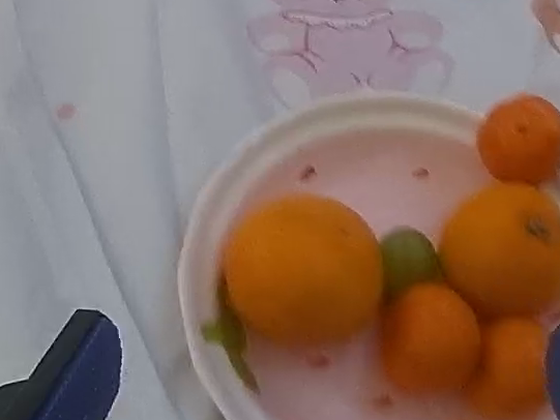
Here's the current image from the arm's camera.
1. Would the horizontal pixel coordinate of the centre be larger than that of the small orange at pixel column 428, row 332?
no
2. Plotting raw top-origin pixel (x, y) centers on a standard y-up chart, which point sits nearer the chart's top, the small orange at pixel column 428, row 332 or the green fruit at pixel column 410, row 258?
the small orange
